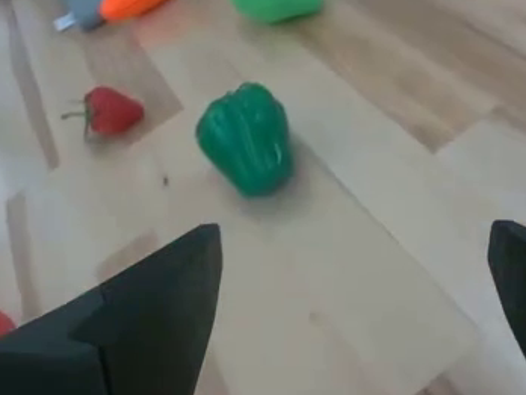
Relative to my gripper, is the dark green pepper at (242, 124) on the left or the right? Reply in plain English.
Measured against the claw, the dark green pepper at (242, 124) lies left.

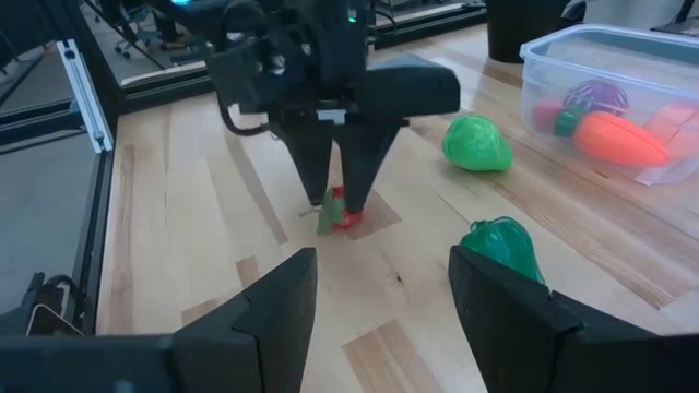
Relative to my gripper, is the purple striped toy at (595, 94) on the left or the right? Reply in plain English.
Measured against the claw, the purple striped toy at (595, 94) lies right.

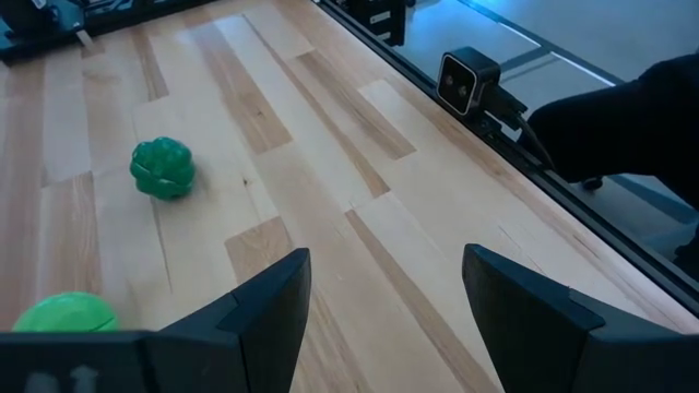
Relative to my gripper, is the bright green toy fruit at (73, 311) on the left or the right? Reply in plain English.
Measured against the claw, the bright green toy fruit at (73, 311) lies left.

